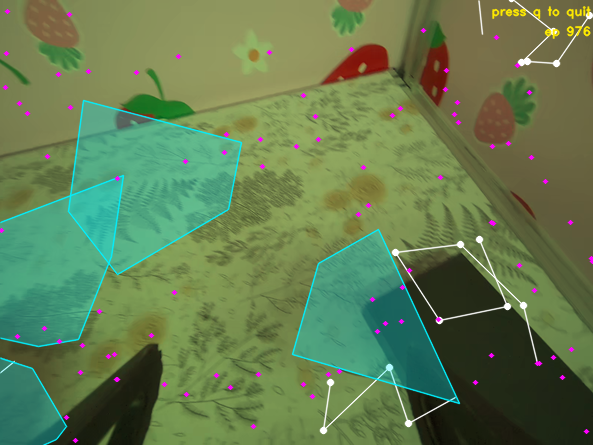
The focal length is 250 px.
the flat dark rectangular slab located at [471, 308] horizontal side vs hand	right
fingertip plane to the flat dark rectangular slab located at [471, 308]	3.2 in
